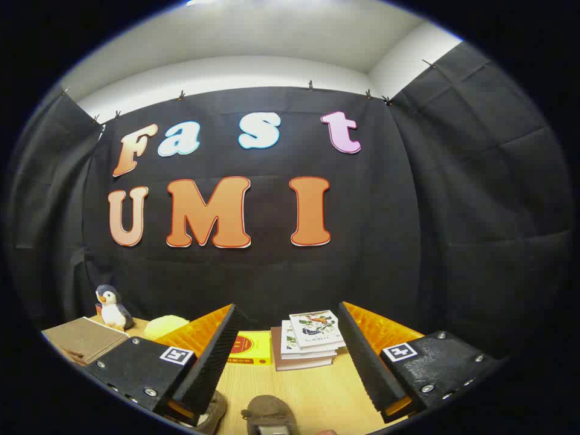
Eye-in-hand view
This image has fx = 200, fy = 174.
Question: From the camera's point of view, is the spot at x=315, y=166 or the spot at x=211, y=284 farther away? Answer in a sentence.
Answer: The spot at x=315, y=166 is the farther one.

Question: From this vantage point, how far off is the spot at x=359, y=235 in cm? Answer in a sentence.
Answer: The depth is 77.8 cm.

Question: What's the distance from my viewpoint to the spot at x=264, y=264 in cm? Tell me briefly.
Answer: Maybe 72.1 cm.

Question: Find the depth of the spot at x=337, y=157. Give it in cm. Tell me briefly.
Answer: 82.5 cm from the camera.

